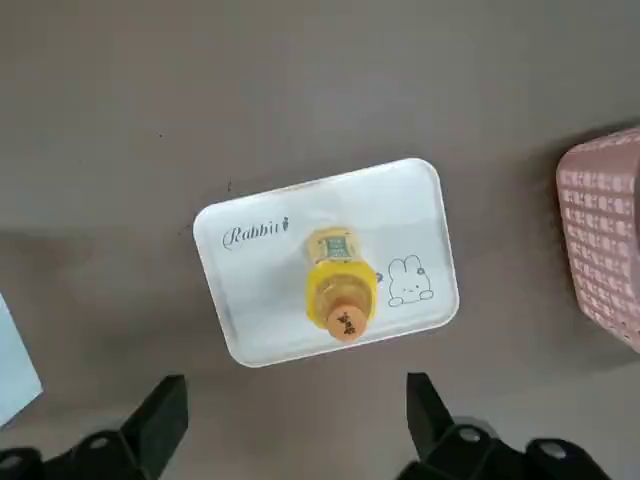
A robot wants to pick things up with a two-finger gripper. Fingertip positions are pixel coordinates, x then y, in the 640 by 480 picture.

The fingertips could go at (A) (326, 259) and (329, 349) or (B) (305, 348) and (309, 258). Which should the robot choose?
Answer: A

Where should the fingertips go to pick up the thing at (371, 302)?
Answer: [[298, 314], [385, 290]]

